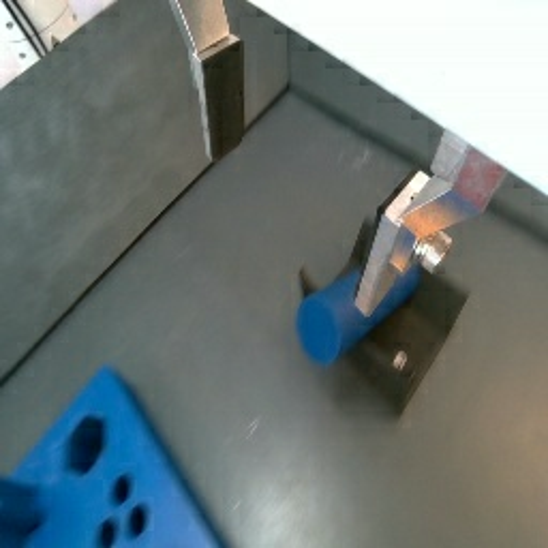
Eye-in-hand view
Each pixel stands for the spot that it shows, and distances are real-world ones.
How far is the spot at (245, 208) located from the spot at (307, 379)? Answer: The distance is about 20.7 centimeters.
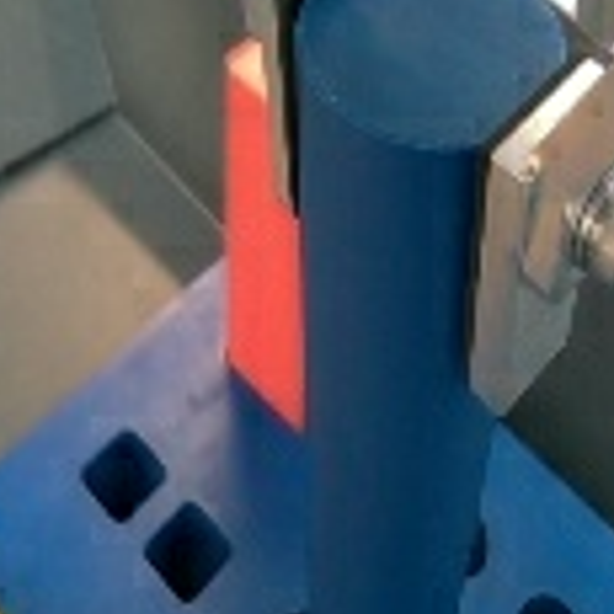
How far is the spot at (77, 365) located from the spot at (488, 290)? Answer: The distance is about 28.3 centimeters.
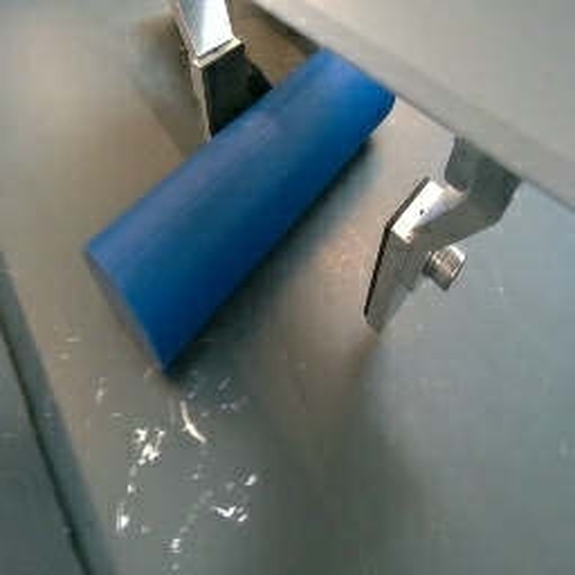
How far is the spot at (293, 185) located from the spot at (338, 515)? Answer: The distance is about 8.9 centimeters.
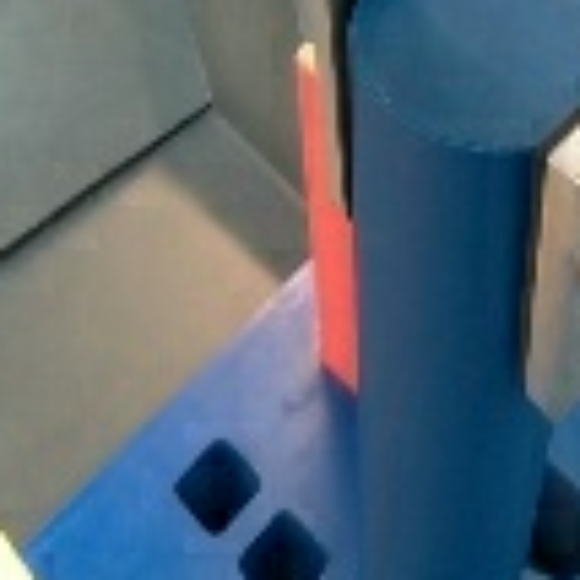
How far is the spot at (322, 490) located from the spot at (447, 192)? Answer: The distance is about 17.9 centimeters.
